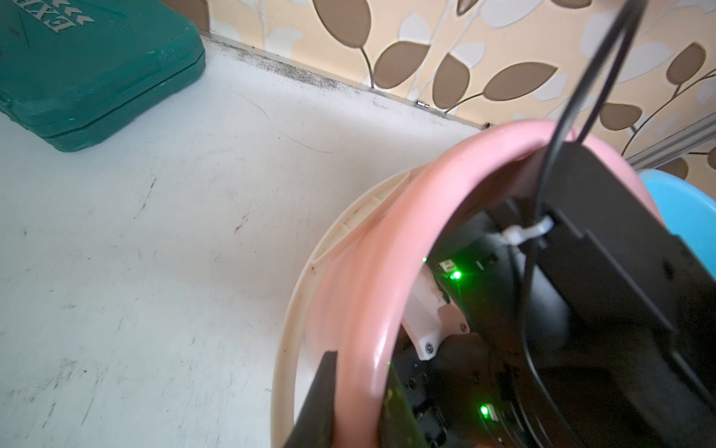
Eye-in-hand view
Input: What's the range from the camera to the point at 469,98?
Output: It's roughly 18.9 inches from the lens.
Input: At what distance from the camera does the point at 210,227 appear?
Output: Around 10.5 inches.
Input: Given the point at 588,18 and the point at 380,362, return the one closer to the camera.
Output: The point at 380,362 is nearer.
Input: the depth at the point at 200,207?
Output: It's about 10.6 inches away.
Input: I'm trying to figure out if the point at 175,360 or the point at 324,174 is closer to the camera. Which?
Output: The point at 175,360 is nearer the lens.
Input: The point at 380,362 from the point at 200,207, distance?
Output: It comes to 10.9 inches.
